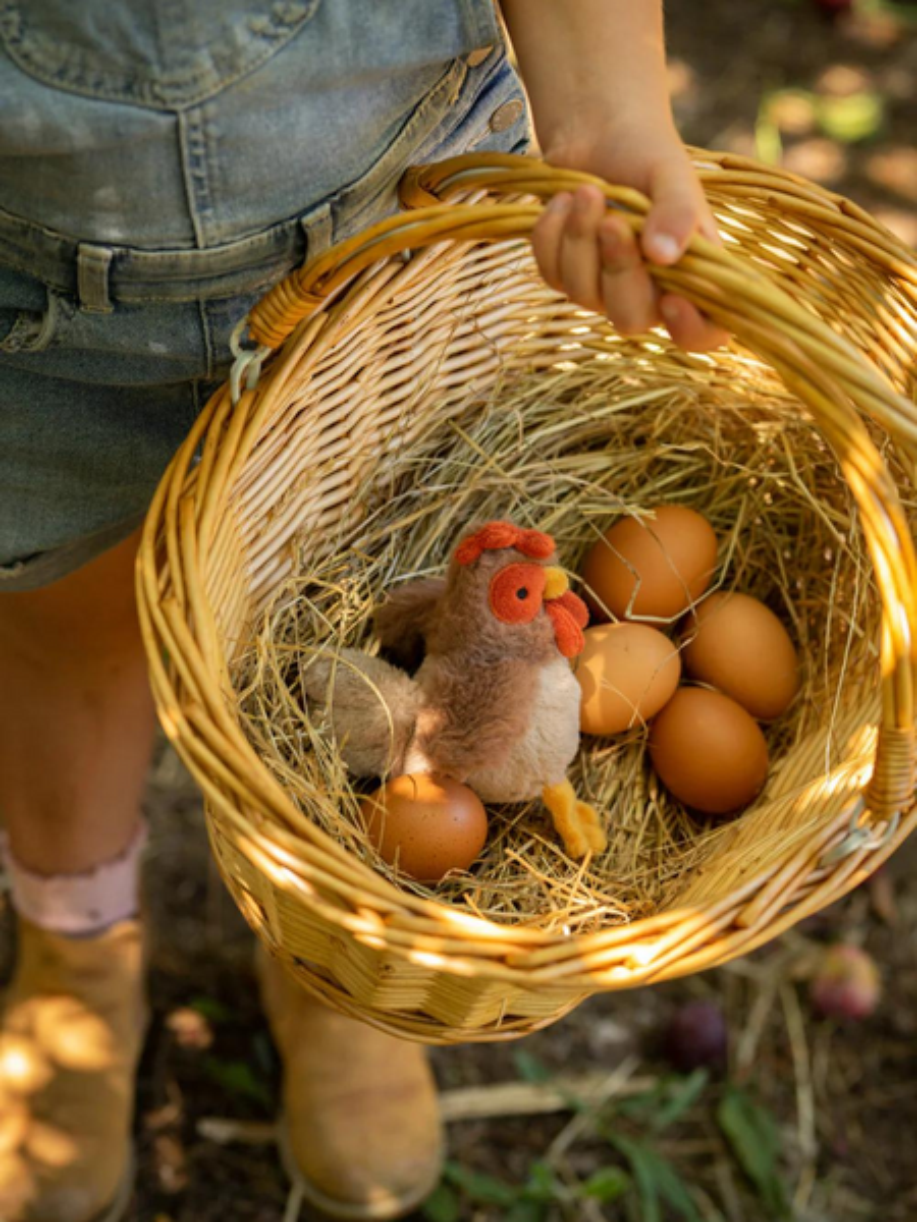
The camera is separated from the brown egg located at (653,565) by 0.762 m.
Depth-wise, of the spot at (190,724) and the felted rooster toy, the nearer is the spot at (190,724).
The distance from the camera to the spot at (787,220) is 0.715 m.
